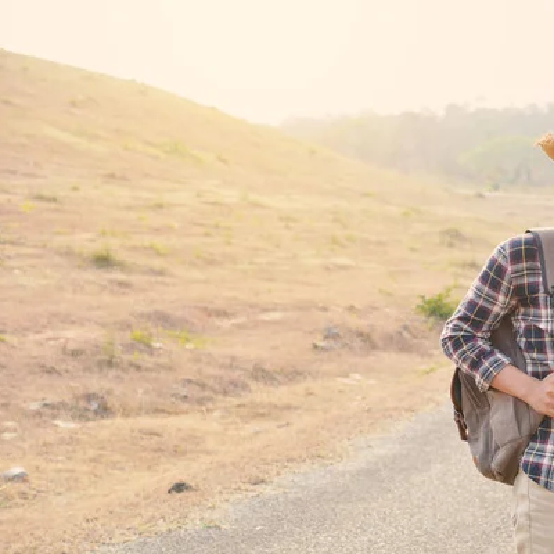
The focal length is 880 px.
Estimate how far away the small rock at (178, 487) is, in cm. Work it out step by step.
Edges: (167, 492), (192, 485)
Physical span ≈ 18.5 cm
Span in pixels = √((192 - 167)² + (492 - 485)²) = 26 px
Depth = focal length × physical span / span in pixels = 880 × 18.5 / 26 = 626.2 cm
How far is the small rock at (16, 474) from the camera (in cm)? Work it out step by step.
Edges: (1, 475), (28, 475)
Physical span ≈ 20.6 cm
Span in pixels = 28 - 1 = 27 px
Depth = focal length × physical span / span in pixels = 880 × 20.6 / 27 = 671.4 cm
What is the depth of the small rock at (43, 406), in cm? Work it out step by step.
Edges: (28, 406), (58, 404)
Physical span ≈ 30.7 cm
Span in pixels = √((58 - 28)² + (406 - 404)²) = 30 px
Depth = focal length × physical span / span in pixels = 880 × 30.7 / 30 = 900.5 cm
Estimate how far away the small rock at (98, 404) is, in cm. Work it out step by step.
Edges: (86, 408), (112, 408)
Physical span ≈ 27.4 cm
Span in pixels = 112 - 86 = 26 px
Depth = focal length × physical span / span in pixels = 880 × 27.4 / 26 = 927.4 cm
